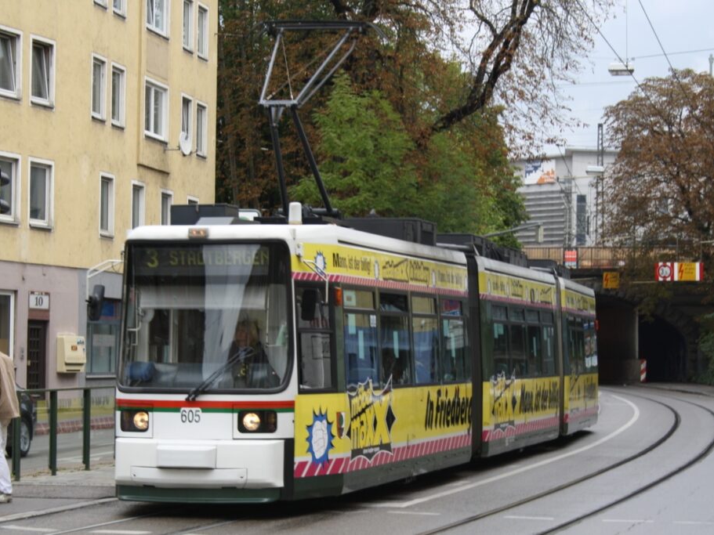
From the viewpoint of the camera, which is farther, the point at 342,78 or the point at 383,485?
the point at 342,78

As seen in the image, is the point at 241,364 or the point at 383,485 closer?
the point at 241,364

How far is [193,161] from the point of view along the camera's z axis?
1698 inches

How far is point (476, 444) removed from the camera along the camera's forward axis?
18.9 metres

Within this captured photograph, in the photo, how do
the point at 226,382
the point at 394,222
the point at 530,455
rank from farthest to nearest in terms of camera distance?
the point at 530,455 > the point at 394,222 > the point at 226,382

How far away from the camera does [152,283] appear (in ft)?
45.6

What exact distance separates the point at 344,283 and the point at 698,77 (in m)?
55.6

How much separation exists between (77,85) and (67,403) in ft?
61.9

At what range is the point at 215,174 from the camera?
47.2 metres

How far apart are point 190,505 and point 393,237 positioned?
397 centimetres

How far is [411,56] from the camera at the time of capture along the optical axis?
34571 mm

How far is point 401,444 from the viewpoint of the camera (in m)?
15.9

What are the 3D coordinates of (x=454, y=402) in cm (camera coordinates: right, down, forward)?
(117, 161, 1780)

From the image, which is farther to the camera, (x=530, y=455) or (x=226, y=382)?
(x=530, y=455)

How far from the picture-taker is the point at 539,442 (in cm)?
2260

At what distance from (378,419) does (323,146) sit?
1420 cm

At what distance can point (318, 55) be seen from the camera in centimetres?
3429

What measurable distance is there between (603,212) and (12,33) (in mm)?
41178

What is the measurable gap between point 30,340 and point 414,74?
10.9m

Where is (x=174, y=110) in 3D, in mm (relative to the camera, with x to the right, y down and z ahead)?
(-5074, -4379, 41538)

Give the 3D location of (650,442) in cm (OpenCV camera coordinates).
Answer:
(496, 297, 2509)

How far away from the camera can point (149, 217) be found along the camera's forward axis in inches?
1585

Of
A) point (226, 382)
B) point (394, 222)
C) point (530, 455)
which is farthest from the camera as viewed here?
point (530, 455)
